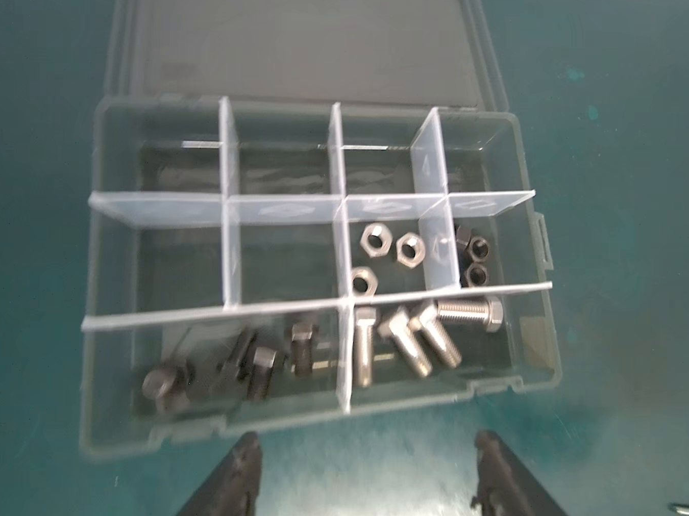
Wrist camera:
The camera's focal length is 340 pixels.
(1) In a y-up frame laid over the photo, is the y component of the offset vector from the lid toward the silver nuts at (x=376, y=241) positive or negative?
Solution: Negative
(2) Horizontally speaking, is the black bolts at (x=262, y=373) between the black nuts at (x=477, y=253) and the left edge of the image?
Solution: Yes
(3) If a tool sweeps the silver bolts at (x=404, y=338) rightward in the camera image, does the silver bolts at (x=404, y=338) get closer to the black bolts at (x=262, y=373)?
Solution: No
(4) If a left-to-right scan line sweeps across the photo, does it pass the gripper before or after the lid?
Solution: After
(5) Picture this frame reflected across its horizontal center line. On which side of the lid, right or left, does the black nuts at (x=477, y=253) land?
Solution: Right
